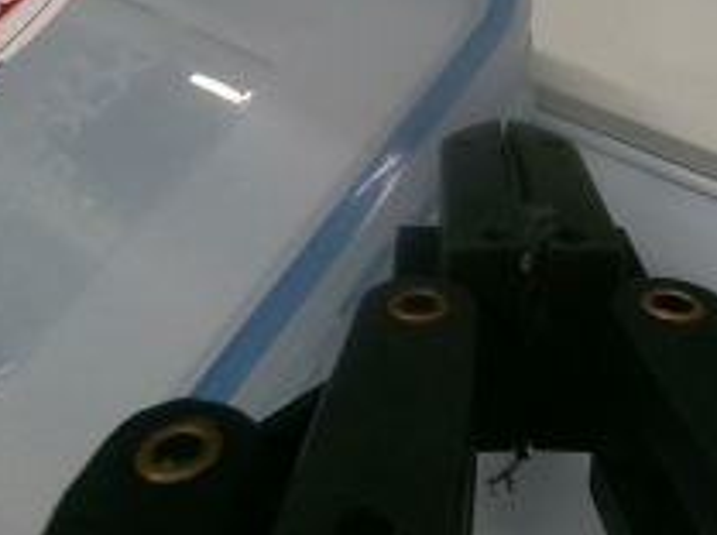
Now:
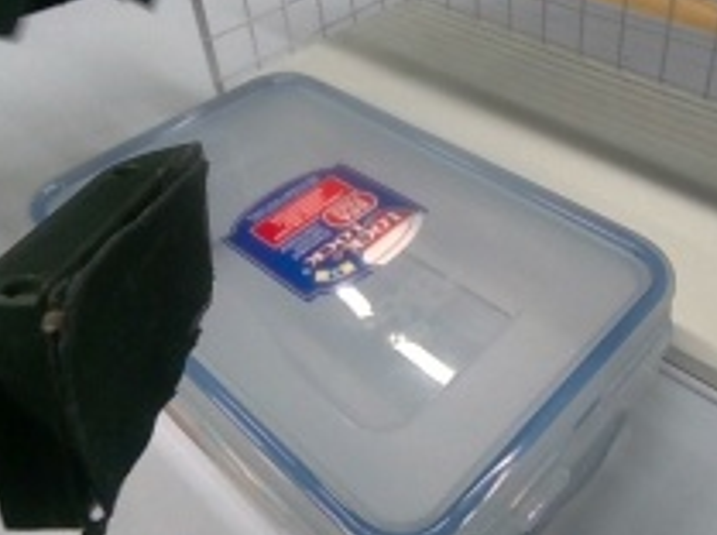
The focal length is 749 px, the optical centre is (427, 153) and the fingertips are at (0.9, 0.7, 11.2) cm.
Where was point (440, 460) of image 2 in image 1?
[68, 428]
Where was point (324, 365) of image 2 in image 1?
out of view
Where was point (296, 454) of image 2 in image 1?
out of view
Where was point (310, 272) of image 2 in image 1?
out of view
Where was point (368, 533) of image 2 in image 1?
out of view
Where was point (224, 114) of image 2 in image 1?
out of view
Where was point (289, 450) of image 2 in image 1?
out of view
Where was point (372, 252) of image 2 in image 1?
out of view
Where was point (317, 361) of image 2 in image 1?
out of view
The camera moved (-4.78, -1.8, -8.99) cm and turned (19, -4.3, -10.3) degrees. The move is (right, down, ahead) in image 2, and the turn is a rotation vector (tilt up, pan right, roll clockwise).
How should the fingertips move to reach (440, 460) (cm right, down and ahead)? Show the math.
In image 1: (68, 428)
Lens distortion: small
With the camera's turn undone = (68, 428) rotated by (-19, 4.3, 10.3) degrees = (3, 660)
Disparity in x = 3 - 440 = -437 px
Pixels from centre = 3 - 427 = -424 px
Depth = (focal length * move right - pixels from centre * move ahead) / disparity = (749 * (-4.78) - (-424) * (-8.99)) / (-437) = (-3580.22 - 3811.76) / (-437) = -7391.98 / (-437) = 16.9 cm
Right of the camera = (x - centre x) * depth / focal length = (440 - 427) * 16.9 / 749 = 0.3 cm
Down from the camera = (y - centre y) * depth / focal length = (460 - 153) * 16.9 / 749 = 6.9 cm
From the fingertips = (right, down, depth) - fingertips = (0.3, 6.9, 16.9) - (0.9, 0.7, 11.2) = (-0.6, 6.2, 5.7) cm
Would the fingertips close on that exact spot? no
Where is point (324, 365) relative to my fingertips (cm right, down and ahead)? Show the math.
In image 1: out of view, so can't triangulate
Depth ≈ 19.2 cm
Right of the camera = (x - centre x) * depth / focal length = (324 - 427) * 19.2 / 749 = -2.6 cm
Down from the camera = (y - centre y) * depth / focal length = (365 - 153) * 19.2 / 749 = 5.4 cm
From the fingertips = (right, down, depth) - fingertips = (-2.6, 5.4, 19.2) - (0.9, 0.7, 11.2) = (-3.5, 4.7, 8.0) cm
Would the fingertips close on that exact spot? no
